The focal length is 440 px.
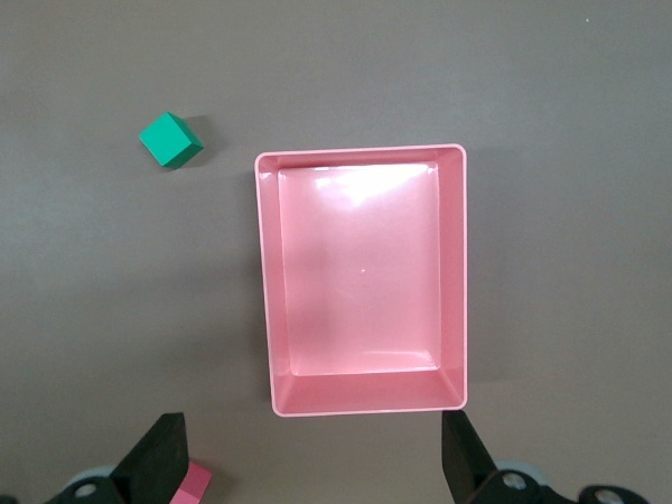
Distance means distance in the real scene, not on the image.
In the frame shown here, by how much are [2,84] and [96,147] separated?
0.144 metres

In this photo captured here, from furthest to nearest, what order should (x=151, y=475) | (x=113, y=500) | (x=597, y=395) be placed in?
(x=597, y=395) → (x=151, y=475) → (x=113, y=500)

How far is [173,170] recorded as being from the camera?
596 mm

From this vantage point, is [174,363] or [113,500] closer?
[113,500]

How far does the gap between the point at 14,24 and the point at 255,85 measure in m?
0.324

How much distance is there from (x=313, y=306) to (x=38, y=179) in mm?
418

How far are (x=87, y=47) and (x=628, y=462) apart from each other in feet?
3.180

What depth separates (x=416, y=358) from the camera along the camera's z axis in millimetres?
621

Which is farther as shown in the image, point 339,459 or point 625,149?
point 339,459

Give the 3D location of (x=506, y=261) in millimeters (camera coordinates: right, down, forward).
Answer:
(238, 13, 600)

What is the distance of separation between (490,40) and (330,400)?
0.512m

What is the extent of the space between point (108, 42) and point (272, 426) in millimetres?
579

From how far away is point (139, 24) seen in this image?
57.2cm

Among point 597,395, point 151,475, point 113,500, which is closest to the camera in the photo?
point 113,500

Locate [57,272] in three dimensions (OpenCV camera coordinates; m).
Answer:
(-0.397, 0.030, 0.619)

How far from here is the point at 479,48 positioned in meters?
0.564

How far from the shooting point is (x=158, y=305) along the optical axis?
0.622 meters

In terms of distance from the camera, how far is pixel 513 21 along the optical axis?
0.559 meters

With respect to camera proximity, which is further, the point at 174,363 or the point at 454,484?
the point at 174,363

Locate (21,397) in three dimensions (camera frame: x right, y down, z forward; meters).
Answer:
(-0.469, 0.217, 0.645)

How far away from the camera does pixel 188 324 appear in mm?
624

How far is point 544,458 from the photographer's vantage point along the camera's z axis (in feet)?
2.090

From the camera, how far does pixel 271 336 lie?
0.538 m
